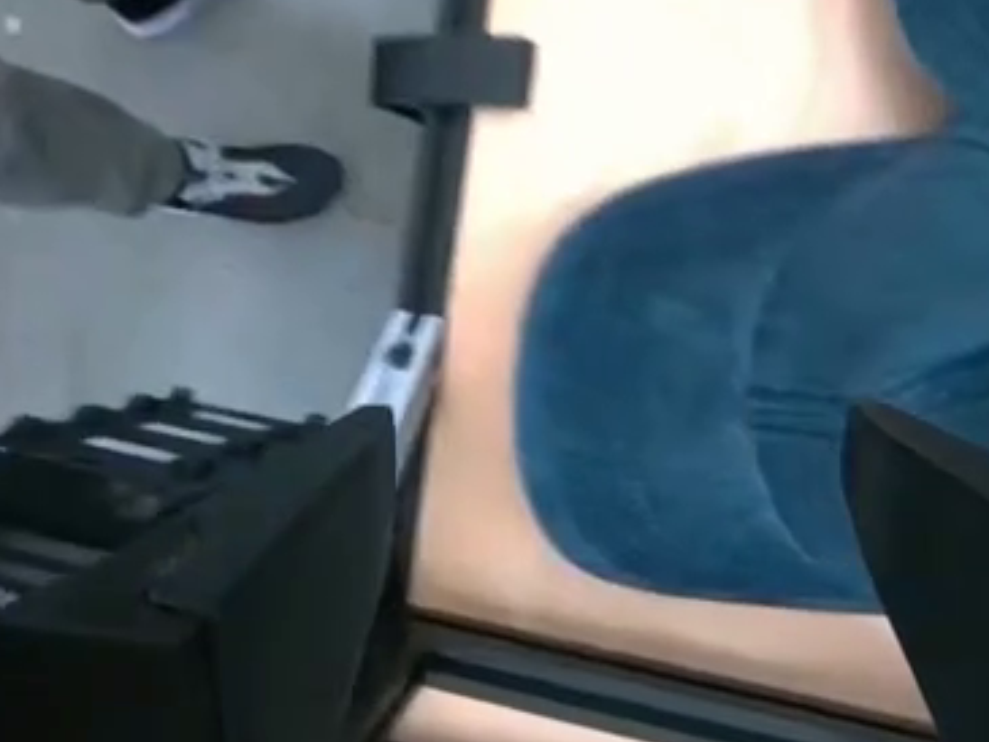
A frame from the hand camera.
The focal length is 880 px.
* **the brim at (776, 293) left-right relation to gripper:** Right
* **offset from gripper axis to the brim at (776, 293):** Right 62 mm, down 35 mm
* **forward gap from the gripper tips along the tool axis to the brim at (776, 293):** 146 mm
